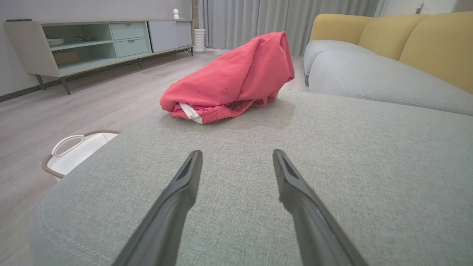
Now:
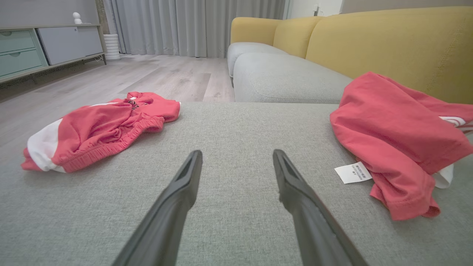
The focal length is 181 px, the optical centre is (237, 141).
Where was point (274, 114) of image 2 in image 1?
[370, 108]
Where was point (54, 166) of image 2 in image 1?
[197, 116]
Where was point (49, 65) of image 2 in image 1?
[152, 53]
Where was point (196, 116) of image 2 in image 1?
[292, 100]
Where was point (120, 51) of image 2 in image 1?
[204, 45]
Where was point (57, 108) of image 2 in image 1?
[156, 87]
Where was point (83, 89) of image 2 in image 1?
[174, 75]
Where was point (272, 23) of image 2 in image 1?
[361, 20]
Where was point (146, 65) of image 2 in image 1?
hidden
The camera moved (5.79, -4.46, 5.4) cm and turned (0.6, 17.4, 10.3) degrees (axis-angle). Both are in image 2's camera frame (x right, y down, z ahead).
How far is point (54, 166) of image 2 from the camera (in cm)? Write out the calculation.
Match in image 1: (197, 116)
Lens distortion: too large to triangulate
Depth by eye: about 19.2 cm
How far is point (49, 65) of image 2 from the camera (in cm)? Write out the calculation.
Match in image 1: (152, 53)
Lens distortion: too large to triangulate
Depth by eye: about 156.6 cm
